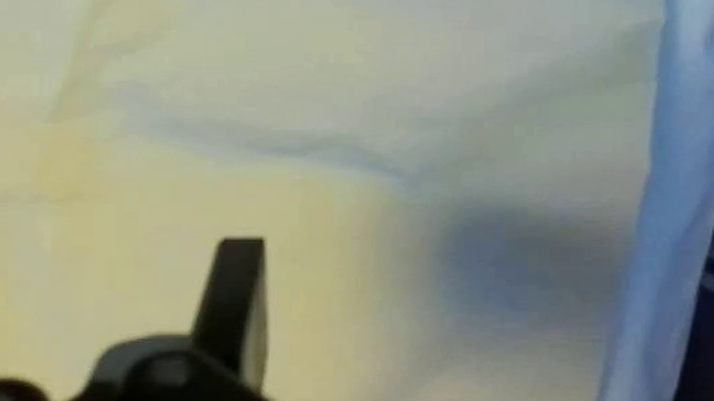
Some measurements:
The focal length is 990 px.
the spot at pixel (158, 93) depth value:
26.1 cm.
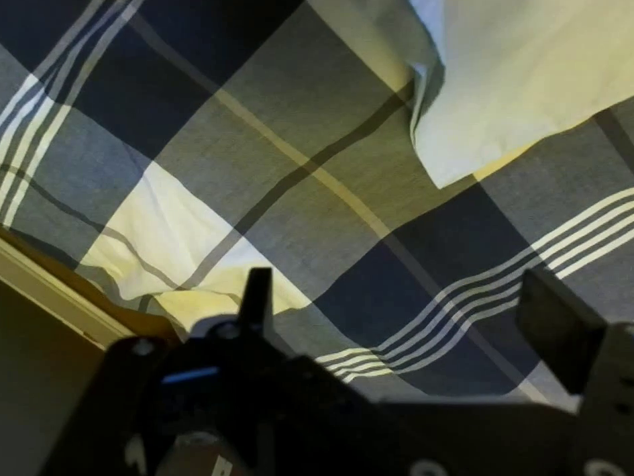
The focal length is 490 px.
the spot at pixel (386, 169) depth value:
33.1 cm.
